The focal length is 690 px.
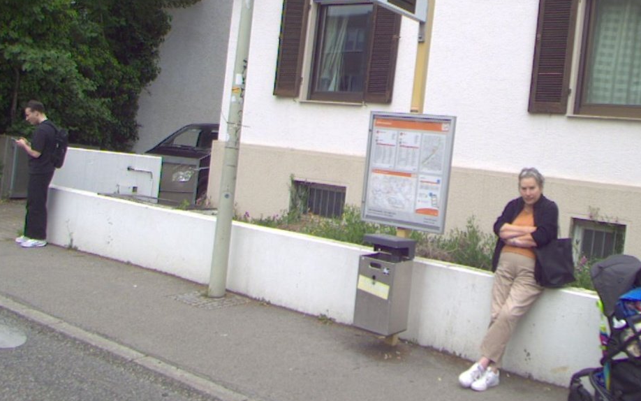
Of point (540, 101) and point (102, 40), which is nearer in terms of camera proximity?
point (540, 101)

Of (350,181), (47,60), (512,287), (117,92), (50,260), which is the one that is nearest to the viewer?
(512,287)

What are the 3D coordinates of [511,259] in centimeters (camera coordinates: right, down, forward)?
(142, 42, 498)

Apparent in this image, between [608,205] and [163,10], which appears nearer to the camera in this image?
[608,205]

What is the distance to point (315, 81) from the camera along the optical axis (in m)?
10.7

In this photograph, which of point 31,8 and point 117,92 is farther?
point 117,92

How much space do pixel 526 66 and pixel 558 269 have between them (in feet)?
13.6

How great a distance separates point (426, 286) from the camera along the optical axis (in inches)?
221

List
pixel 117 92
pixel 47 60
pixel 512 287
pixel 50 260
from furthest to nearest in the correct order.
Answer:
pixel 117 92 > pixel 47 60 > pixel 50 260 > pixel 512 287

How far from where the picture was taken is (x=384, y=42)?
31.6 ft

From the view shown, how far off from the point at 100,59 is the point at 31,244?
7061 mm

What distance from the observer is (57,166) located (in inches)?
353

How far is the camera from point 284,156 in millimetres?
10770

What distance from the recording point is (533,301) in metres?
4.85

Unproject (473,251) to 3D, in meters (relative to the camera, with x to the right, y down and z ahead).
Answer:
(1.76, 0.56, 7.74)

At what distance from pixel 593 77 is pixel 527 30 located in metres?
0.99

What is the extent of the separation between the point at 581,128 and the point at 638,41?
1.26 m

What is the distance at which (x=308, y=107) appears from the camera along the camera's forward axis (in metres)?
10.6

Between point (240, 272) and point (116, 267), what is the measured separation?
1.72 metres

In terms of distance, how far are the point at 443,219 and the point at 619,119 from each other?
3499 mm

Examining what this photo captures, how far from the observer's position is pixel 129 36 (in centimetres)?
1635

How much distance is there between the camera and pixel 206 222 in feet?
24.2

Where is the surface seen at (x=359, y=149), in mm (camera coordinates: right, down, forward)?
(581, -717, 9917)
